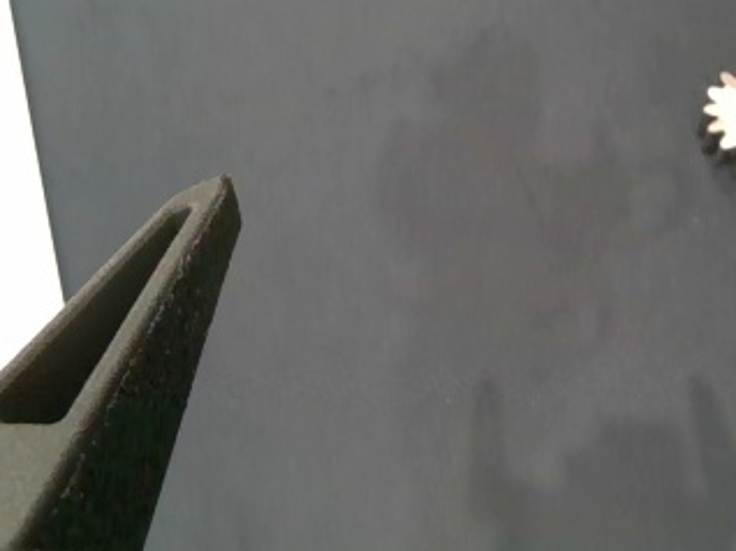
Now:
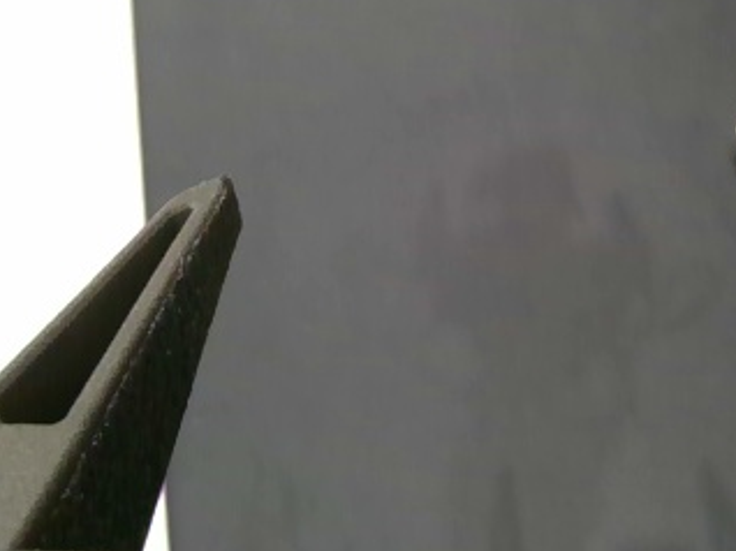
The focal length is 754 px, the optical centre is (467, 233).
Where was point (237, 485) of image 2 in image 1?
[178, 516]
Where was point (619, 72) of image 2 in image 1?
[566, 34]
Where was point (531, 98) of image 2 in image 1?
[469, 68]
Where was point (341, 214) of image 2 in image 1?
[268, 211]
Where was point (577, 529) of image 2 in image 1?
[543, 544]
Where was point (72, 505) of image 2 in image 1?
on the gripper
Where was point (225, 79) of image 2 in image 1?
[127, 61]
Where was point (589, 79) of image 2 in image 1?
[533, 44]
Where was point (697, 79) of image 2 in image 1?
[653, 39]
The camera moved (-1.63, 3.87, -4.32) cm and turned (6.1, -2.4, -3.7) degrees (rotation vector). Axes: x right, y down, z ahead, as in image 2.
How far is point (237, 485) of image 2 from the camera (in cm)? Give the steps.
Match in image 1: (178, 516)
Lens distortion: small
Corrected for the turn = (178, 516) rotated by (-6.1, 2.4, 3.7) degrees = (181, 587)
Parallax in y = 587 - 485 = 102 px
Pixels from centre = 587 - 233 = 354 px
Depth = (focal length * move down - pixels from centre * move ahead) / parallax = (754 * 3.87 - 354 * (-4.32)) / 102 = (2917.98 - (-1529.28)) / 102 = 4447.26 / 102 = 43.6 cm
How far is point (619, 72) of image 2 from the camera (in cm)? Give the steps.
Match in image 1: (566, 34)
Lens distortion: small
Corrected for the turn = (566, 34) rotated by (-6.1, 2.4, 3.7) degrees = (606, 124)
Parallax in y = 124 - 72 = 52 px
Pixels from centre = 124 - 233 = -109 px
Depth = (focal length * move down - pixels from centre * move ahead) / parallax = (754 * 3.87 - (-109) * (-4.32)) / 52 = (2917.98 - 470.88) / 52 = 2447.1 / 52 = 47.1 cm
